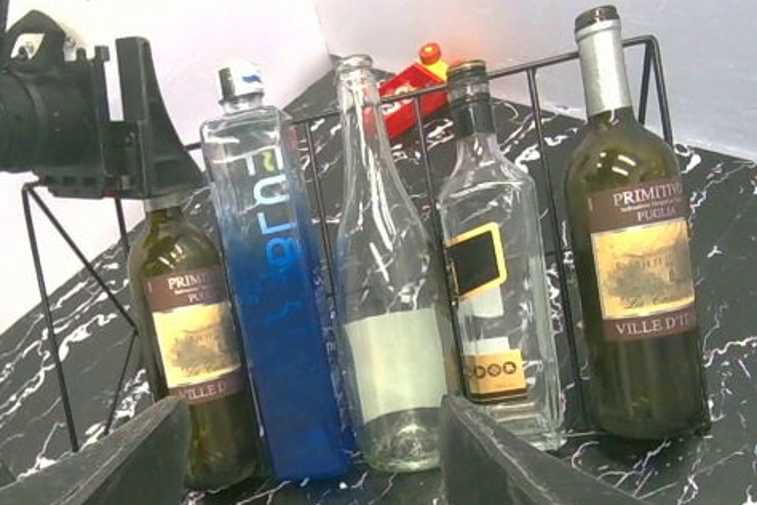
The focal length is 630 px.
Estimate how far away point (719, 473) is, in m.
0.438
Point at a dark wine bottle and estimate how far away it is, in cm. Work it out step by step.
Location: (178, 275)
Opposite edges: (144, 353), (236, 332)
Size in the image = sqrt((236 - 144)**2 + (353 - 332)**2) = 94 px
True size ~ 7.3 cm
Depth = focal length * true size / size in the image = 630 * 7.3 / 94 = 48.9 cm
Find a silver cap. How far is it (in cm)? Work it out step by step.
Location: (241, 75)
Opposite edges: (218, 82), (259, 75)
Size in the image = sqrt((259 - 218)**2 + (82 - 75)**2) = 42 px
True size ~ 3.0 cm
Depth = focal length * true size / size in the image = 630 * 3.0 / 42 = 45.0 cm
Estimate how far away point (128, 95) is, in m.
0.392
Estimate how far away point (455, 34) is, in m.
0.781
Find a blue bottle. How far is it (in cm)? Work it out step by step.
Location: (248, 146)
Opposite edges: (233, 64), (317, 476)
Size in the image = sqrt((317 - 233)**2 + (476 - 64)**2) = 420 px
True size ~ 30.8 cm
Depth = focal length * true size / size in the image = 630 * 30.8 / 420 = 46.2 cm
